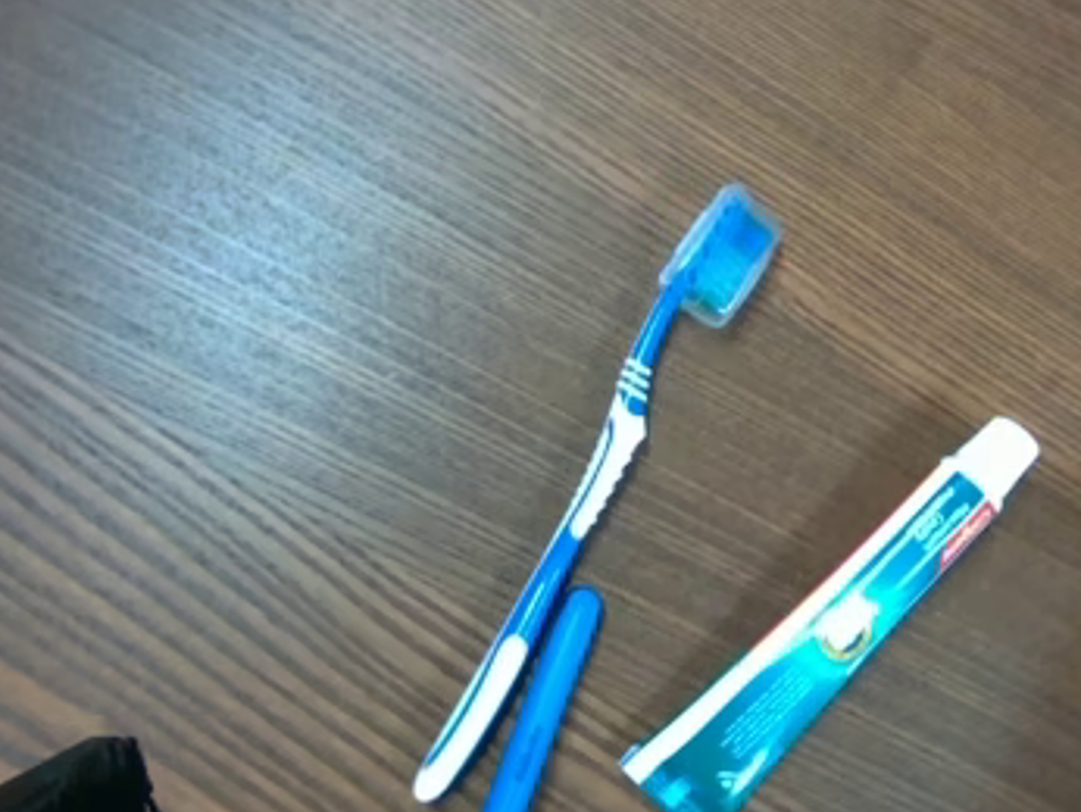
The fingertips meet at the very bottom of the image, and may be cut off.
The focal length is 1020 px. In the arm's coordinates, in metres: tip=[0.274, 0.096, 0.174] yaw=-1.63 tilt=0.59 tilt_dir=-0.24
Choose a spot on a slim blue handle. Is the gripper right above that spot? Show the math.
Slim blue handle: at (532, 738)
Going straight down, the gripper lands at: (555, 639)
Offset right in the picture ≈ -0.006 m
Offset up in the picture ≈ -0.025 m
Picture right, in the arm's axes = (cos(yaw), sin(yaw)) = (cos(-1.63), sin(-1.63)) = (-0.059, -0.998)
Picture up, in the arm's axes = (-sin(yaw), cos(yaw)) = (0.998, -0.059)
Move = offset right × picture right + offset up × picture up = -0.006 × (-0.059, -0.998) + (-0.025) × (0.998, -0.059) = (-0.025, 0.007) m
Goal = tip + move = (0.274, 0.096) + (-0.025, 0.007) = (0.249, 0.103) m
Length of the move = √((-0.025)² + 0.007²) = 0.026 m
Lined up (within 0.02 m)? 0.026 ≥ 0.02, so no
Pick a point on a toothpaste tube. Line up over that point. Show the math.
Toothpaste tube: at (698, 769)
Going straight down, the gripper lands at: (555, 639)
Offset right in the picture ≈ 0.039 m
Offset up in the picture ≈ -0.035 m
Picture right, in the arm's axes = (cos(yaw), sin(yaw)) = (cos(-1.63), sin(-1.63)) = (-0.059, -0.998)
Picture up, in the arm's axes = (-sin(yaw), cos(yaw)) = (0.998, -0.059)
Move = offset right × picture right + offset up × picture up = 0.039 × (-0.059, -0.998) + (-0.035) × (0.998, -0.059) = (-0.037, -0.037) m
Goal = tip + move = (0.274, 0.096) + (-0.037, -0.037) = (0.237, 0.059) m
Length of the move = √((-0.037)² + (-0.037)²) = 0.052 m
Already lined up (within 0.02 m)? 0.052 ≥ 0.02, so no
